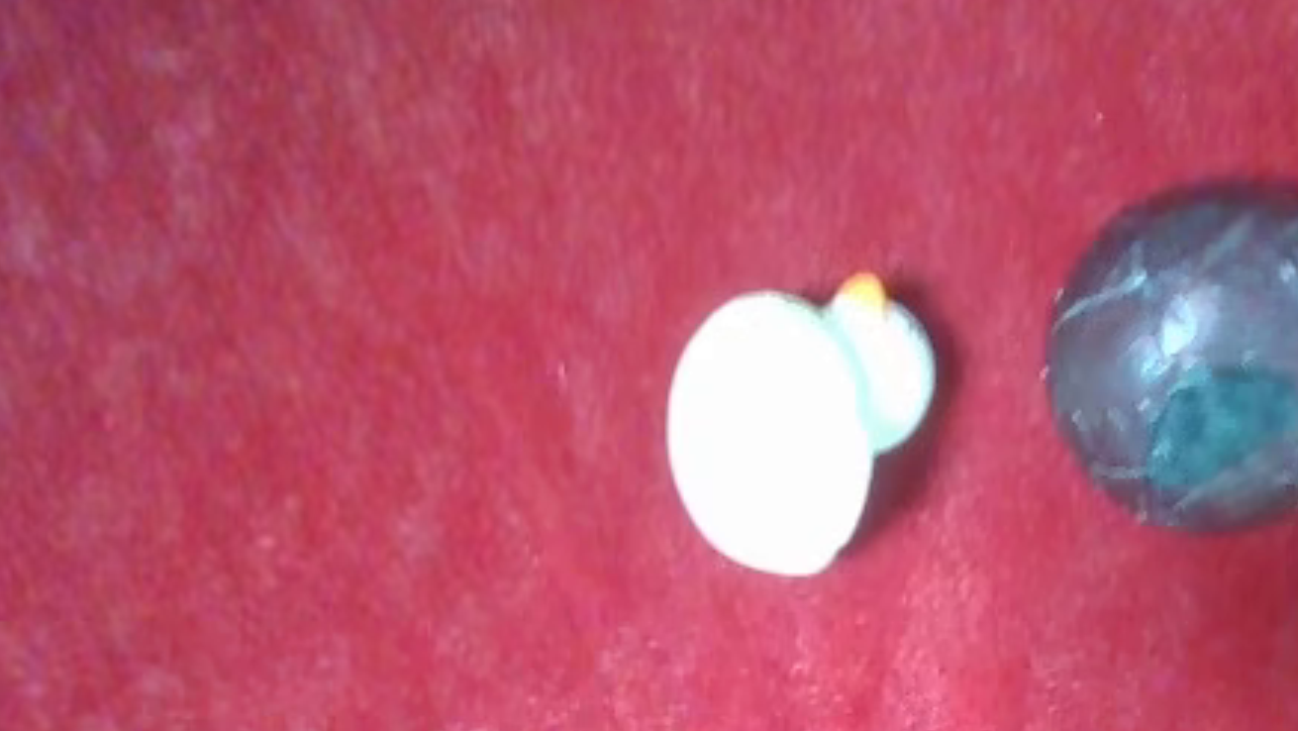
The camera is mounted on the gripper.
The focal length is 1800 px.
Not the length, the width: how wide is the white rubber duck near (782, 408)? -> 1.5 inches
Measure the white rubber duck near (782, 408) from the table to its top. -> 1.4 inches
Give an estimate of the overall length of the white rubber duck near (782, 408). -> 2.2 inches
